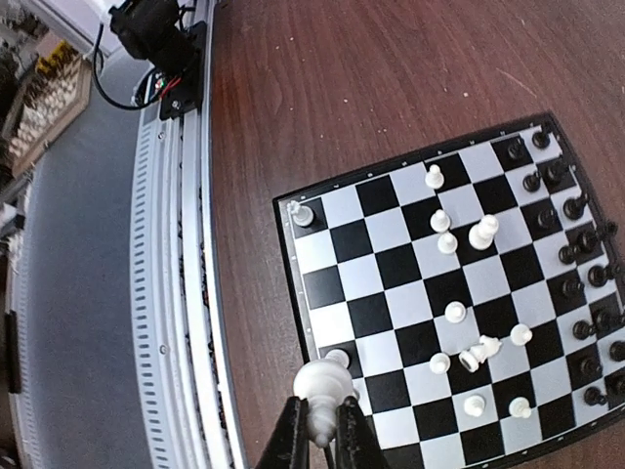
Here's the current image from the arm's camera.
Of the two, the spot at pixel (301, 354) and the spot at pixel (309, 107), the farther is the spot at pixel (309, 107).
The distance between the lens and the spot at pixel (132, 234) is 37.6 centimeters.
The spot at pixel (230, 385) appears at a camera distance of 29.0 centimeters.
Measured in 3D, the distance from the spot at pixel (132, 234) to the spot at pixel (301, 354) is 26.3 centimeters.
